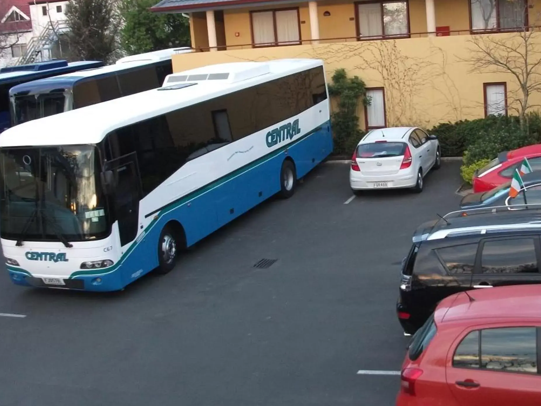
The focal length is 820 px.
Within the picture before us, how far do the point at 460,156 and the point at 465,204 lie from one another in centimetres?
894

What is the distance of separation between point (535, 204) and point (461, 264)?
4.02 meters

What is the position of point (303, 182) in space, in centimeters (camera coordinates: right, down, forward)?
(92, -58, 2293)

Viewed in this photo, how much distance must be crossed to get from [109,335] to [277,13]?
690 inches

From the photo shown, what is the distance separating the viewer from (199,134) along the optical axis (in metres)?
17.1

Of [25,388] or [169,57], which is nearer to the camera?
[25,388]

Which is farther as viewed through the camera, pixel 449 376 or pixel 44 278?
pixel 44 278

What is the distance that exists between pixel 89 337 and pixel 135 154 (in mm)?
3559

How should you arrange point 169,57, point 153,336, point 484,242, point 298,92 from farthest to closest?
point 169,57 → point 298,92 → point 153,336 → point 484,242

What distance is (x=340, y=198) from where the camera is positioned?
68.1 ft

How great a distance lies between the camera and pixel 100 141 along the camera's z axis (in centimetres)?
1401

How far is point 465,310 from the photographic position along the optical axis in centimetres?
780

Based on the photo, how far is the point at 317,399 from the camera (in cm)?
964

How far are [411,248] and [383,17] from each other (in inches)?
695

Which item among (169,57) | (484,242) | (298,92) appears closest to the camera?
(484,242)

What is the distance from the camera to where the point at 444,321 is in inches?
305

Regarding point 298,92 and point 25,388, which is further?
point 298,92

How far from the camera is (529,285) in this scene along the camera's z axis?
833 centimetres

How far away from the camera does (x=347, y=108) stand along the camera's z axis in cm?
2550

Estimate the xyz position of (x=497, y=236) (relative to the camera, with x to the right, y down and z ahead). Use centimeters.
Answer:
(280, 41, 995)

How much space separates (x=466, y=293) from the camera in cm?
839

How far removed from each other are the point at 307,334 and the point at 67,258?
4.71 meters

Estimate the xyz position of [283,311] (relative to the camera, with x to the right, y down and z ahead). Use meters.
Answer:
(0.21, 1.72, 13.03)
